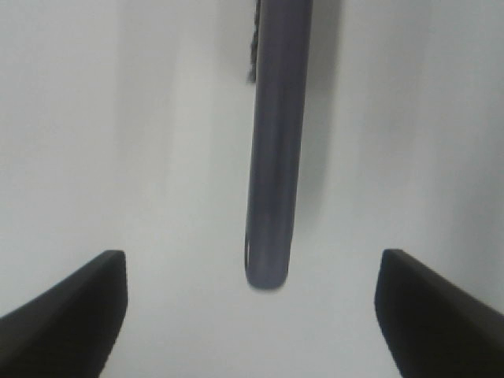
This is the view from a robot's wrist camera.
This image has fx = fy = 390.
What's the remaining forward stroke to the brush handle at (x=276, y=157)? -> 0.099 m more.
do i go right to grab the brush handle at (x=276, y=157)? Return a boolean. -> true
